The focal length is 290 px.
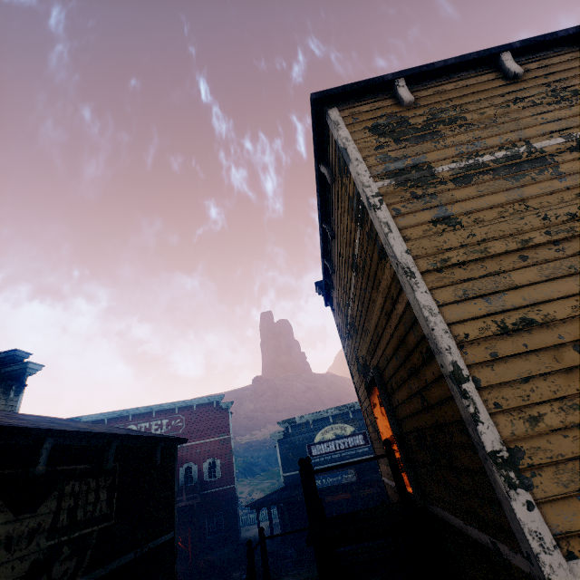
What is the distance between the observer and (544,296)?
2.95 m

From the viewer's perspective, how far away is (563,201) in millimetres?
3477

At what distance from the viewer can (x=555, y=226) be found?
333 centimetres

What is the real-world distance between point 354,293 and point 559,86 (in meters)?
4.60

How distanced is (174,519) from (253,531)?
32.5 meters

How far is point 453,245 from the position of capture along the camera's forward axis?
3.37 m

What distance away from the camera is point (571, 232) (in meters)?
3.25

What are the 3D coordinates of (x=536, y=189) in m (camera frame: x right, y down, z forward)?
(3.05, -1.24, 3.60)

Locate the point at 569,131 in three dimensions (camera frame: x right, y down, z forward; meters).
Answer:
(3.85, -2.18, 3.99)

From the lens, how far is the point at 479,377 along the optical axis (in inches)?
105

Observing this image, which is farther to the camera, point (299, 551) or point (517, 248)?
point (299, 551)

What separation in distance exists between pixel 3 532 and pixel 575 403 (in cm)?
666

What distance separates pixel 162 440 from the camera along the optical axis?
24.2 ft

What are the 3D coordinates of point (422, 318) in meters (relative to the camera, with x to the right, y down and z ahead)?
(1.39, 0.30, 3.04)

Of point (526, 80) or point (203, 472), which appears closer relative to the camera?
point (526, 80)

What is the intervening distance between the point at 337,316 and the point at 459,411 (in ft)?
25.5

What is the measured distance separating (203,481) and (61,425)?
25.1 m

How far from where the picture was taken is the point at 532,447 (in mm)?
2381

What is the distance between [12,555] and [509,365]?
6.41 meters

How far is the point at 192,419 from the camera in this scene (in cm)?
2797

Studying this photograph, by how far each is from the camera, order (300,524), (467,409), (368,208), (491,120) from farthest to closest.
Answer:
1. (300,524)
2. (491,120)
3. (368,208)
4. (467,409)

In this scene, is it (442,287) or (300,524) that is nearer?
(442,287)

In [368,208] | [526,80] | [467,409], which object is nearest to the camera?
[467,409]
